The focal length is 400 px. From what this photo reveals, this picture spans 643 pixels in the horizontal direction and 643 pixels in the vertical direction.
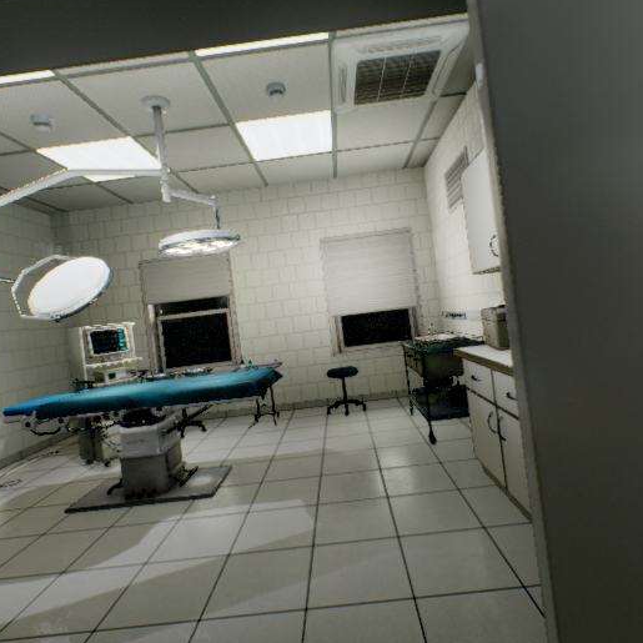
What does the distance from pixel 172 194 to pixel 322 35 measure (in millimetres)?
1709

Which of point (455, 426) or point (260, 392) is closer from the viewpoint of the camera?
point (260, 392)

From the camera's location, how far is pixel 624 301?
0.75 meters

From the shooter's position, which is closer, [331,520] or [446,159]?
[331,520]

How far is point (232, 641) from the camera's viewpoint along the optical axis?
1770 millimetres

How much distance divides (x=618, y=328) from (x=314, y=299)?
16.9ft

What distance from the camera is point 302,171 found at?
5.36 meters

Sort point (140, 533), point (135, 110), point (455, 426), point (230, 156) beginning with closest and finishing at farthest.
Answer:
point (140, 533) < point (135, 110) < point (455, 426) < point (230, 156)

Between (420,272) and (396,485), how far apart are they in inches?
137

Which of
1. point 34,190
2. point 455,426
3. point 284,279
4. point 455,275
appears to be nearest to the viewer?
point 34,190

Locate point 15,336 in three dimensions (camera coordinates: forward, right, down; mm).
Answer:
(5167, -3890, 180)

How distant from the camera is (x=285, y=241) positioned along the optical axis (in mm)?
5856

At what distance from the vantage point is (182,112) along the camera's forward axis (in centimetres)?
356

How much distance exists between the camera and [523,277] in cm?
76

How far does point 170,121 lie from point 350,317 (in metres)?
3.44

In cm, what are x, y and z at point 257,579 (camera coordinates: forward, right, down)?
(215, -33, 135)

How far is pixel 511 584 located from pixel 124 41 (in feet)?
8.28

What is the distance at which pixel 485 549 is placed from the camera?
2.15m

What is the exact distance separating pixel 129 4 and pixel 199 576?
2.52 metres

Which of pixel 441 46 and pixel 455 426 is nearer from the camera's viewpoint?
pixel 441 46

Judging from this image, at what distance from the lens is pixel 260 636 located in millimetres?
1777

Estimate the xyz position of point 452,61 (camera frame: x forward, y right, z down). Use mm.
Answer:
(3119, 1056, -2094)

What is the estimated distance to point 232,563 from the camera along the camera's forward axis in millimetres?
2326
